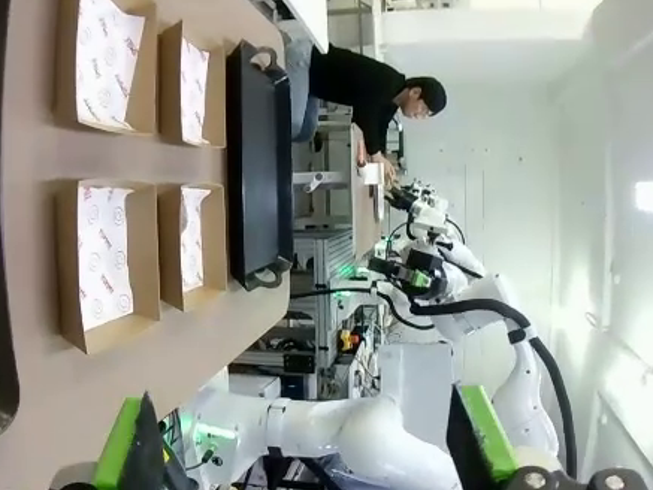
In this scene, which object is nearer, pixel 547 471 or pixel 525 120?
pixel 547 471

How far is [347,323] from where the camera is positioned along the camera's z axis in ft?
9.064

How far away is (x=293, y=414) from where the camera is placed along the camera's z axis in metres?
1.004

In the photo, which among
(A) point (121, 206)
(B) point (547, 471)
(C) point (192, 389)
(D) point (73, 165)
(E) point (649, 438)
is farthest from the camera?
(E) point (649, 438)

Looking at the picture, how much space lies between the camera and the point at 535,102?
4.504m

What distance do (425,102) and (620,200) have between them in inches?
68.94

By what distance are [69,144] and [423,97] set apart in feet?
7.379

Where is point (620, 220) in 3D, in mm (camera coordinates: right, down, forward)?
(1982, -151, 3272)

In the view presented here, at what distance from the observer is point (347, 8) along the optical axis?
12.913 ft

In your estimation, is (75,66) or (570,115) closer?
(75,66)

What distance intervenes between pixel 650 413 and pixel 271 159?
2826mm

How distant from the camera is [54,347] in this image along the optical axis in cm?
40.8

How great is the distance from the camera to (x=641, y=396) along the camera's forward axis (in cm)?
279.9

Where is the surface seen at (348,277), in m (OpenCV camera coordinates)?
(0.116, 0.166, 2.780)

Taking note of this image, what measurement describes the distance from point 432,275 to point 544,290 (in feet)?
12.938

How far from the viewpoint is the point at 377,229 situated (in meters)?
2.842

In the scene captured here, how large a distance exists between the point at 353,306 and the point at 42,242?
7.880 feet

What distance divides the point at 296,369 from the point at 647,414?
6.785 ft

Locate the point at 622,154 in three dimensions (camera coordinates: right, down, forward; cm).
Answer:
(199.5, -59.2, 323.4)

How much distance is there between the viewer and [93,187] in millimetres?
443

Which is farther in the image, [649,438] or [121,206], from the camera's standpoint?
[649,438]

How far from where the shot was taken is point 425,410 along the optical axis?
269.7cm

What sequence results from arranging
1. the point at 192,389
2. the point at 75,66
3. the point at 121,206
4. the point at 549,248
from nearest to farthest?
the point at 75,66
the point at 121,206
the point at 192,389
the point at 549,248
